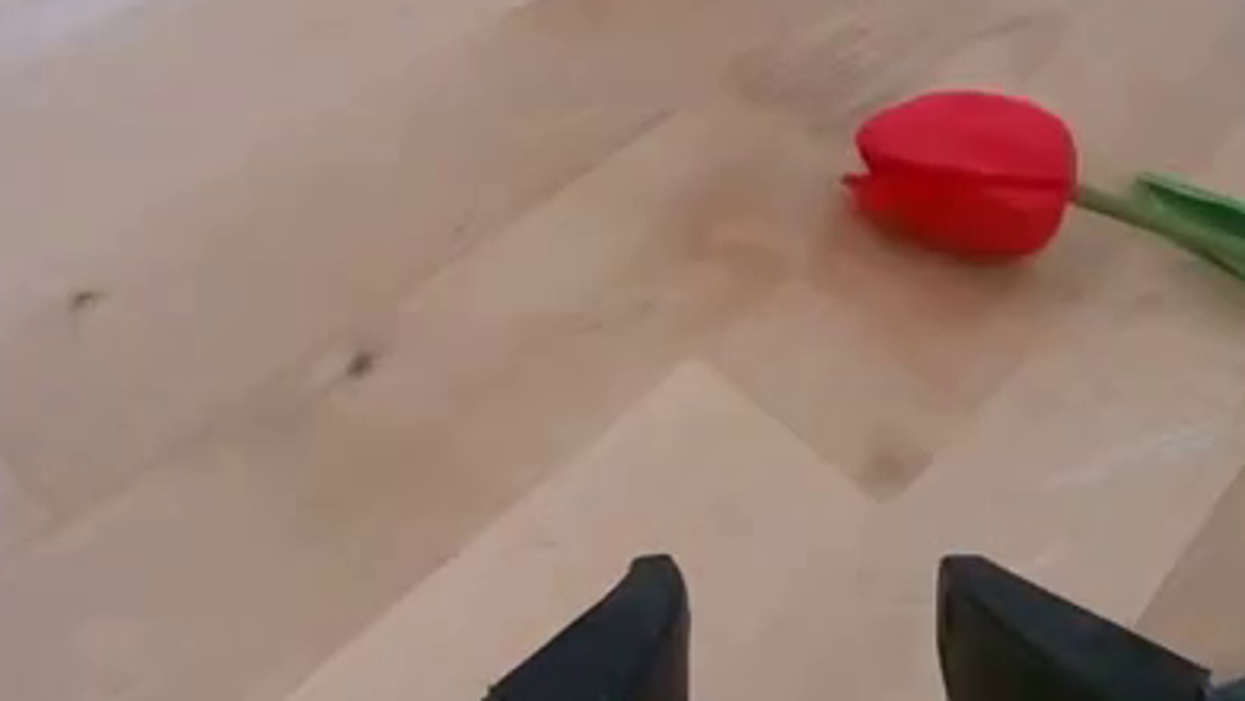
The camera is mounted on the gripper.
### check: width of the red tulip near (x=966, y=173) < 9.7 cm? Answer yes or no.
yes

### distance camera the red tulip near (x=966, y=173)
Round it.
0.20 m

